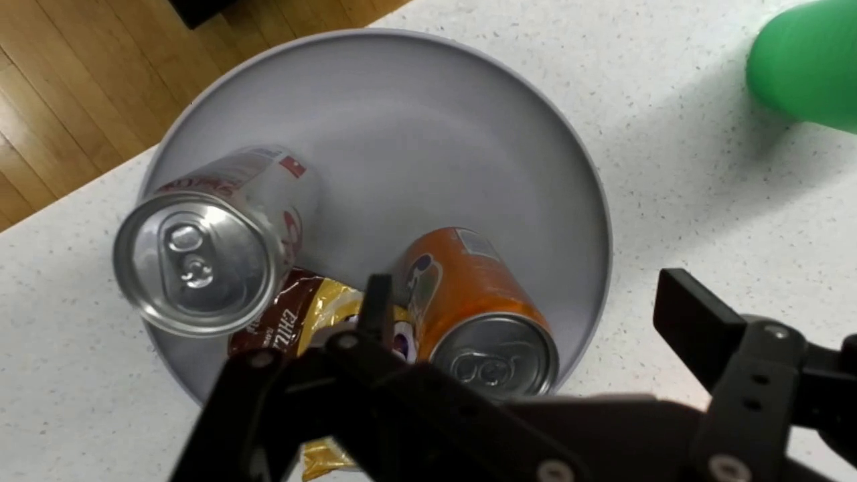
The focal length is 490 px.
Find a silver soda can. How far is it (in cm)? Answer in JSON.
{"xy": [209, 238], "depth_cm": 16.4}
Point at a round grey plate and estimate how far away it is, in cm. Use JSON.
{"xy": [442, 148], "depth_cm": 26.7}
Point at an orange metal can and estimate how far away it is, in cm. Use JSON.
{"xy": [483, 330], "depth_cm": 18.8}
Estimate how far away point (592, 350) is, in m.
0.324
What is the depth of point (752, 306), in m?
0.325
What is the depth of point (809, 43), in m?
0.227
